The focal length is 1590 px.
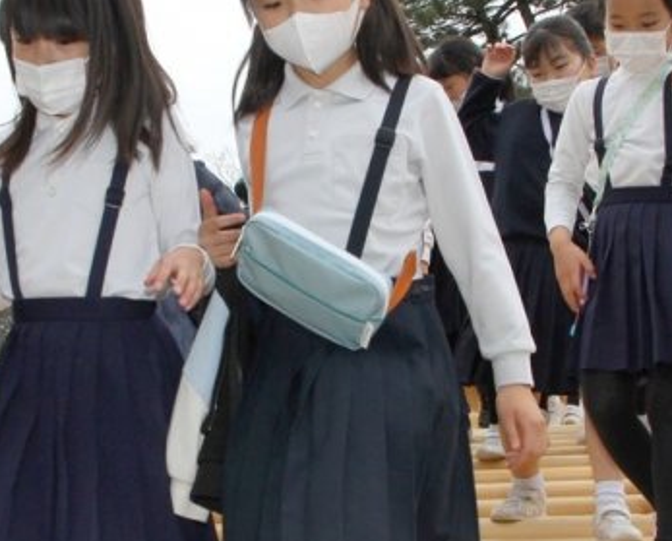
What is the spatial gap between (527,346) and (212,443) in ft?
1.79

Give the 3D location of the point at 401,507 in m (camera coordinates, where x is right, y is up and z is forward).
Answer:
(0.10, -0.37, 2.50)

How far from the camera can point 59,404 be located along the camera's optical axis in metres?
2.67

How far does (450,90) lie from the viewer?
20.0 ft

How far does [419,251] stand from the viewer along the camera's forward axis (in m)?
2.75

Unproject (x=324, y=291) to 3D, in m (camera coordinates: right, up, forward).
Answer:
(-0.02, -0.03, 2.46)

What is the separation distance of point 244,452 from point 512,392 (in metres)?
0.45

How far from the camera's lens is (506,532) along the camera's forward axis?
5113 millimetres

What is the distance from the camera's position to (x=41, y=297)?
2729mm

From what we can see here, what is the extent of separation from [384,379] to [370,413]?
7 centimetres

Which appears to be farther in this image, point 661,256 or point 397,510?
point 661,256

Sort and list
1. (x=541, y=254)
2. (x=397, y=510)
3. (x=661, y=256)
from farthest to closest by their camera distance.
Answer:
(x=541, y=254) > (x=661, y=256) > (x=397, y=510)

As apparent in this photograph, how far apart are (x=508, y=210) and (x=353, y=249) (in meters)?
2.95

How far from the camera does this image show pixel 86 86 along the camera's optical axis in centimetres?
276

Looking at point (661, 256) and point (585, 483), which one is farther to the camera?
point (585, 483)

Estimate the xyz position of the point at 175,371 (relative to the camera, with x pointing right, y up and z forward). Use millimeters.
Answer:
(-283, -177, 2794)

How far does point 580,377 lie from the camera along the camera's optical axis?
4.47m

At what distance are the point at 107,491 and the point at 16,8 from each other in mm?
847

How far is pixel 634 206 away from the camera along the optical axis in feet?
14.1

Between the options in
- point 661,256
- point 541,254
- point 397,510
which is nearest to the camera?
point 397,510

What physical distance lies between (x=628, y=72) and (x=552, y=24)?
3.42 feet

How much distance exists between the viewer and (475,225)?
8.85 ft

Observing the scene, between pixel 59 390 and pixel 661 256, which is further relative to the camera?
pixel 661 256
